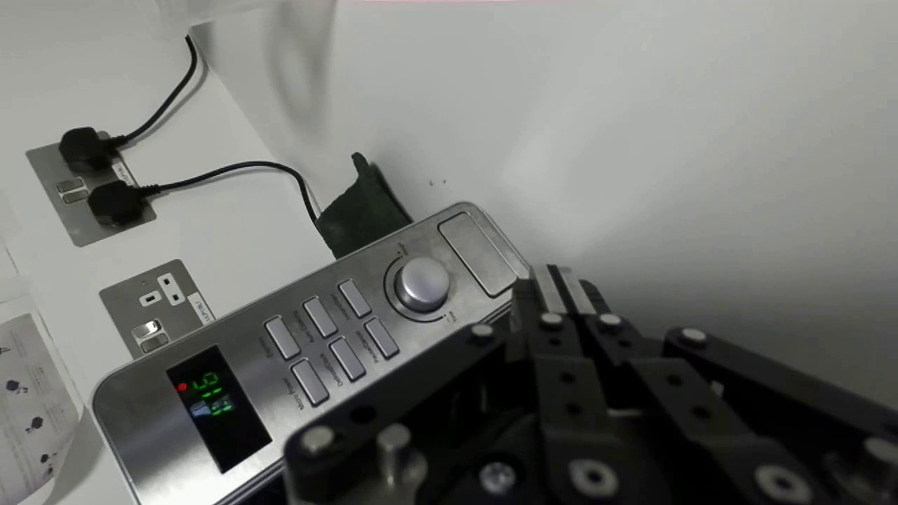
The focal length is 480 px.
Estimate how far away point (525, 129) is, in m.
0.29
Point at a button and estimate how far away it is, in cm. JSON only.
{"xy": [310, 383], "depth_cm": 24.1}
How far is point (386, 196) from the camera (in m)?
0.43
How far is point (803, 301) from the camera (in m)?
0.21
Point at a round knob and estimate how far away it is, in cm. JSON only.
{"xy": [422, 278], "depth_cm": 27.6}
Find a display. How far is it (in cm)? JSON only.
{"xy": [235, 435], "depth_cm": 22.1}
